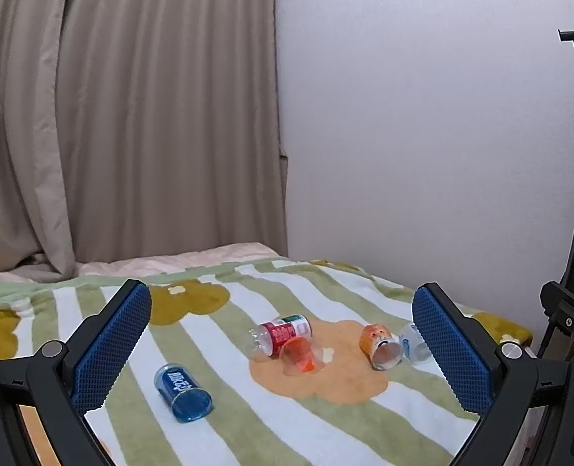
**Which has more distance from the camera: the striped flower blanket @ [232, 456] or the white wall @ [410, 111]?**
white wall

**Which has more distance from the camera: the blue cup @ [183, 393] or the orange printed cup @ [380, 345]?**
orange printed cup

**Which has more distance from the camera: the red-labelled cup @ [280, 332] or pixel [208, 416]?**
red-labelled cup @ [280, 332]

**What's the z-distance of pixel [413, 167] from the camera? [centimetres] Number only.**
89.8

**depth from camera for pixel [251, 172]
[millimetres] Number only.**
1255

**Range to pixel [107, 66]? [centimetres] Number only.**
84.4

